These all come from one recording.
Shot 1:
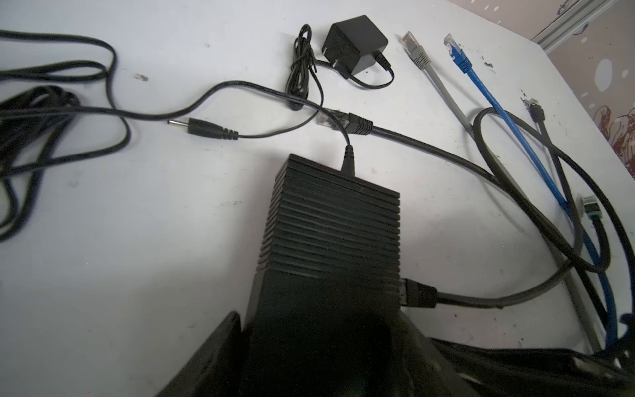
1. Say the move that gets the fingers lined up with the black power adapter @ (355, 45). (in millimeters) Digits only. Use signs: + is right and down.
+34, -107
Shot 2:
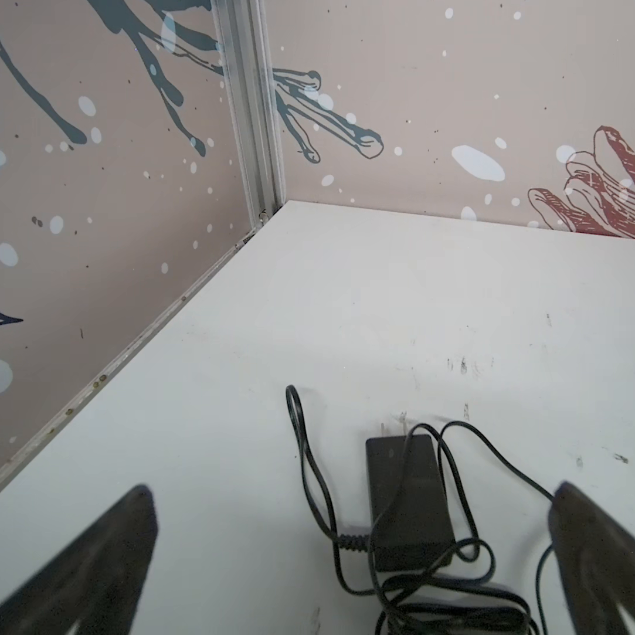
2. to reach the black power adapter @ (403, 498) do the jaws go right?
Yep.
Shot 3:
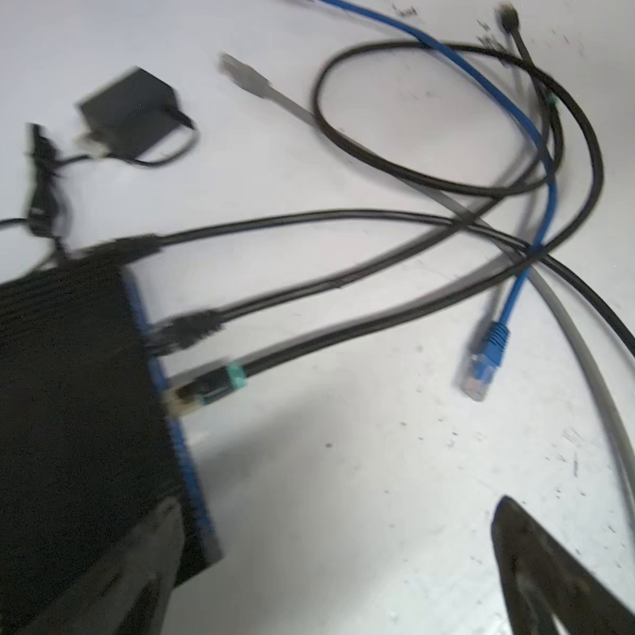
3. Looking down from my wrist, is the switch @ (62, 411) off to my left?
Yep.
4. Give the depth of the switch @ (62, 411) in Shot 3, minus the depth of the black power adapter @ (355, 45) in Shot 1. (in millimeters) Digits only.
-33
